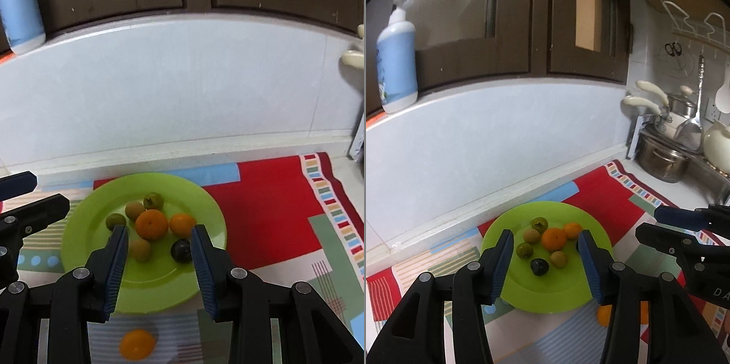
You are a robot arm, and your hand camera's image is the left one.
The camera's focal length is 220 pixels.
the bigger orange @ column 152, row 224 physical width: 4 centimetres
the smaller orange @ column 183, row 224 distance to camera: 27 centimetres
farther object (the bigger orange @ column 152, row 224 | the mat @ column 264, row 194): The mat
